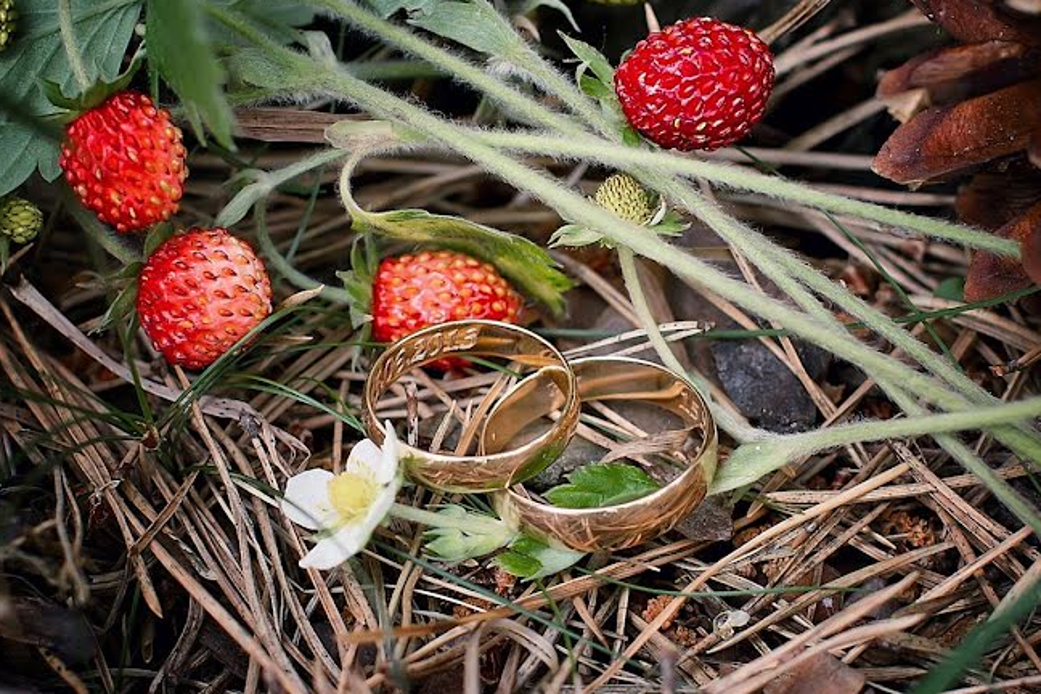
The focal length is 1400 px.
<question>Quick one: is the gold wedding ring located at x=622, y=514 under 10 millimeters wide?</question>
<answer>no</answer>
<question>will need to grip the small red strawberry located at x=696, y=84, how wide is it</question>
<answer>12 millimeters</answer>
<question>Report the longest visible dimension of the green leaf located at x=479, y=246.</question>
<answer>21 millimeters</answer>
